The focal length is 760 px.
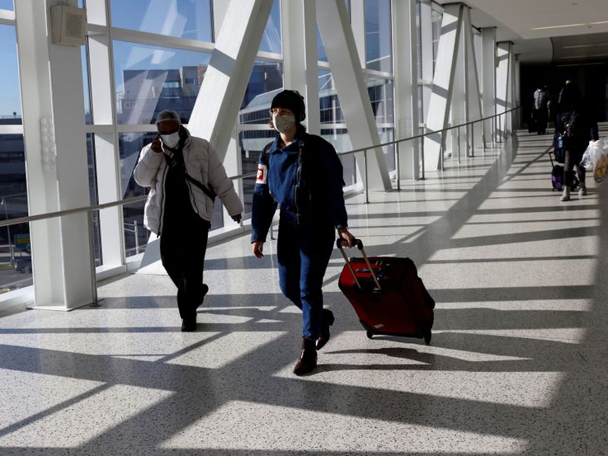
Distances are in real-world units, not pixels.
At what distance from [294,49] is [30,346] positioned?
757 centimetres

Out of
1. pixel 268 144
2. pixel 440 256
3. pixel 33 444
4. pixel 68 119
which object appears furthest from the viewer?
pixel 440 256

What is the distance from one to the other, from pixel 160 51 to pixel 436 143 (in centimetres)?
1057

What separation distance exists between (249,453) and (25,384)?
1.78 m

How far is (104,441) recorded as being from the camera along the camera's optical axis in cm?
351

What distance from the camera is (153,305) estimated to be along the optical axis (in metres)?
6.34

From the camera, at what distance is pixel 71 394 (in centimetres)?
419

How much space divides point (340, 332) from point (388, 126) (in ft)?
47.8

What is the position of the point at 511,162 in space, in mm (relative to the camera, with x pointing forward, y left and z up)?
(19564, -5336, 1681)

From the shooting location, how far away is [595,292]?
5981mm

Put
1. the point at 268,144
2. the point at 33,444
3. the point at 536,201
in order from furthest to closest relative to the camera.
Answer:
the point at 536,201 → the point at 268,144 → the point at 33,444

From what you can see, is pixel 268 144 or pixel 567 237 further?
pixel 567 237

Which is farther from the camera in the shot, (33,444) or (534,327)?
(534,327)

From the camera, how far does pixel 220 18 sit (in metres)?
10.8

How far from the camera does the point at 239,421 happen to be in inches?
145

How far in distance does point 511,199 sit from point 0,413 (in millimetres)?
9519

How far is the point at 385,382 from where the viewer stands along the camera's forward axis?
4.16 m

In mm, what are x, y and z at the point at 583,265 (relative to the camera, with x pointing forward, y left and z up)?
(6980, -2564, -347)

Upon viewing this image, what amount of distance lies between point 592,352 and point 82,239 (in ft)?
13.8

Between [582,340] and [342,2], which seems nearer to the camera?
[582,340]

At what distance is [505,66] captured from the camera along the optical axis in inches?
1381

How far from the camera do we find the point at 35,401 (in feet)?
13.5

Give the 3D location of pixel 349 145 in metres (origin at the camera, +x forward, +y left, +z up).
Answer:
(17.05, -1.02, 1.86)
